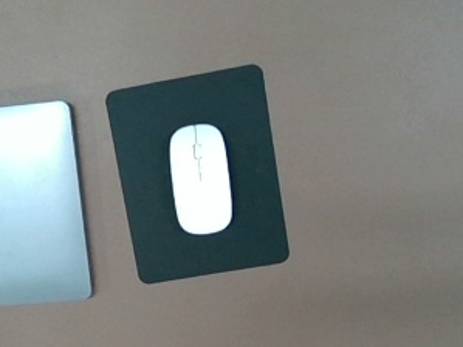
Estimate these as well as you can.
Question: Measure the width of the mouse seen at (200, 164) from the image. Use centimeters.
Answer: Roughly 5.7 cm.

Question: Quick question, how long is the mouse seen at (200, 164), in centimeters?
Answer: Maybe 11.5 cm.

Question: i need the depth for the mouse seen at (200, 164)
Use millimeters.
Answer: Looks like 617 mm.

